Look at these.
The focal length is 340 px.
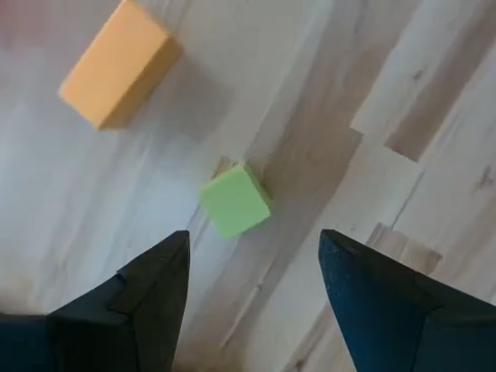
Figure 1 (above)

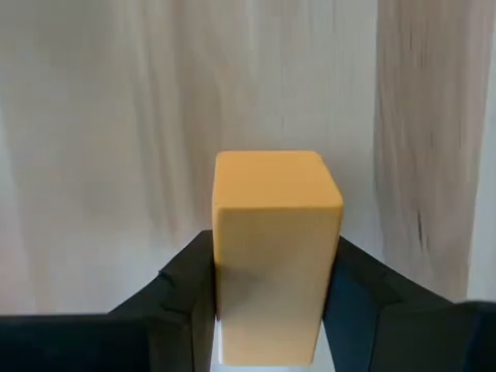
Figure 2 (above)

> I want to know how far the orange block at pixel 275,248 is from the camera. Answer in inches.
3.1 in
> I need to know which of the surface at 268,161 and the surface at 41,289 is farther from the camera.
the surface at 41,289
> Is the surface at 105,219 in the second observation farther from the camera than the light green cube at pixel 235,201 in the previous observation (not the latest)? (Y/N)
N
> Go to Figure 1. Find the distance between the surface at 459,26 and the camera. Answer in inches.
7.1 in
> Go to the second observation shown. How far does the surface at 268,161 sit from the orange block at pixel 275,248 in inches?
1.1 in
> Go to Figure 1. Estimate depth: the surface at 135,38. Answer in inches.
6.3 in
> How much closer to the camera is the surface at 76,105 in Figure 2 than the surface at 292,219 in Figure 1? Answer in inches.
3.5 in
